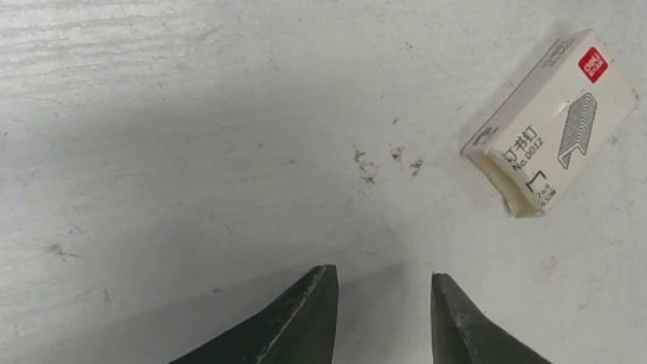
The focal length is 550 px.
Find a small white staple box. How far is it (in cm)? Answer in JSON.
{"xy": [574, 99], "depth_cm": 16.4}
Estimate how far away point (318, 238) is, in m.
0.155
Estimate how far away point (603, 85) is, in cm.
16.8
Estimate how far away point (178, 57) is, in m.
0.130
